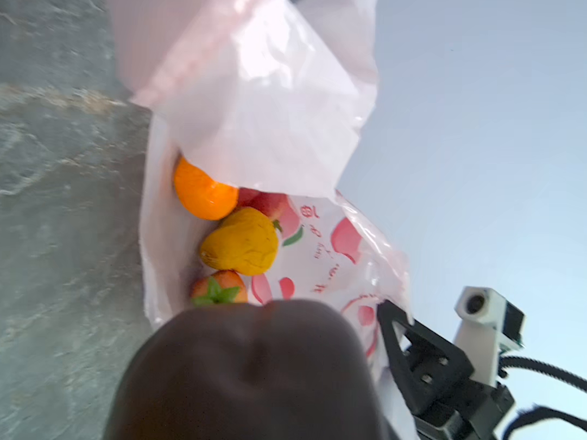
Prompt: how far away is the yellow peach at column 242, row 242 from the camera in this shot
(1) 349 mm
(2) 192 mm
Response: 1

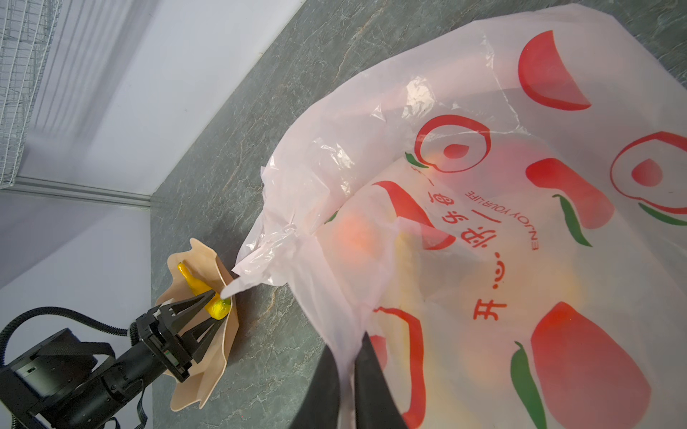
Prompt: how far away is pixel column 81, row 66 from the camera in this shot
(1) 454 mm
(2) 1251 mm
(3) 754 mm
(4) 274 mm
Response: 1

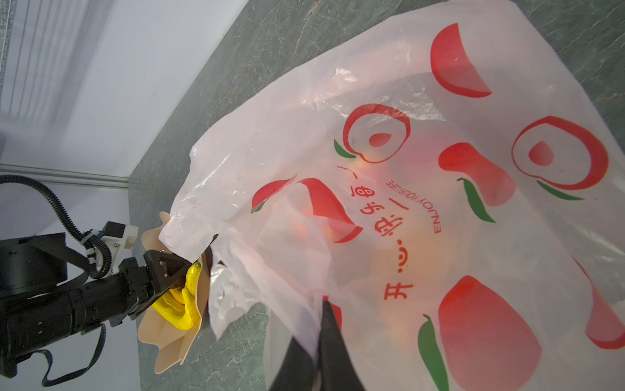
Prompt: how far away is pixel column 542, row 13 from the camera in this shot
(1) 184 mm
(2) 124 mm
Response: 1

